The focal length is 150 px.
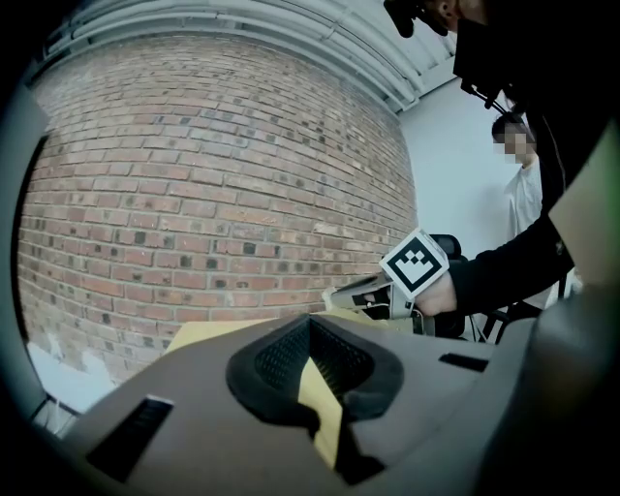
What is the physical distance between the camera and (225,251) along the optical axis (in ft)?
1.470

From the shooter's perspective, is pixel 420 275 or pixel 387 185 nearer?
pixel 420 275

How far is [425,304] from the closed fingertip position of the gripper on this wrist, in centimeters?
17.7

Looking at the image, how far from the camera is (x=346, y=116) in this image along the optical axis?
775 mm

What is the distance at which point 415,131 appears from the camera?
1.126 meters

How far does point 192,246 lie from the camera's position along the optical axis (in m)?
0.398

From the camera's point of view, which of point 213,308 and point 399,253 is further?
point 213,308

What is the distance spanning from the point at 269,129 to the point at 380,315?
0.767 meters

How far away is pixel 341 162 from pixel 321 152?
130 mm

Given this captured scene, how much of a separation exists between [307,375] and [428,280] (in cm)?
26.0

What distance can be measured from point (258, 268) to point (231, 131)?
55.8cm

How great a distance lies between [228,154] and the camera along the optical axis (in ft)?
1.485

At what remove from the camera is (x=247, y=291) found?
0.477 m

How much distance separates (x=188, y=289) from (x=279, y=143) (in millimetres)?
660

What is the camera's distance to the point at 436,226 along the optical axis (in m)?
1.018

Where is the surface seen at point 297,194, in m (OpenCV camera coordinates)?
(-0.046, -0.214, 0.584)

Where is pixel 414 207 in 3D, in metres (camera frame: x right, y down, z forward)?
(0.938, -0.340, 1.119)

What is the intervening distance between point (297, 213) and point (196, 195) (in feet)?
1.243

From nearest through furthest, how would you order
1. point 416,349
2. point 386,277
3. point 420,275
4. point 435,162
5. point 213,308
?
point 416,349 < point 420,275 < point 386,277 < point 213,308 < point 435,162

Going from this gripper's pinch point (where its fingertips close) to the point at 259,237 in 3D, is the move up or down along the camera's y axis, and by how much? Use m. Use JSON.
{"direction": "up", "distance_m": 0.082}

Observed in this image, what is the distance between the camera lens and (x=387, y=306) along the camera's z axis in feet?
0.742

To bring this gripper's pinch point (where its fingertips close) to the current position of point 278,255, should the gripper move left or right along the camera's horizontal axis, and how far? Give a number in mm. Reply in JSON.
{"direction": "left", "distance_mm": 121}

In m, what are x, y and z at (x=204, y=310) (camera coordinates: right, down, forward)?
(-0.346, 0.216, 0.404)

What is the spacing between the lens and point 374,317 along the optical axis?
0.798 feet

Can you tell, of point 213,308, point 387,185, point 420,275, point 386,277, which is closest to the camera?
point 420,275

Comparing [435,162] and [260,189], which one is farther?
[435,162]

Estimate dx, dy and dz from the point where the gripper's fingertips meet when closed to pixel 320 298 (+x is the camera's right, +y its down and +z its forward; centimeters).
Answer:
(4.1, 17.9, 50.5)
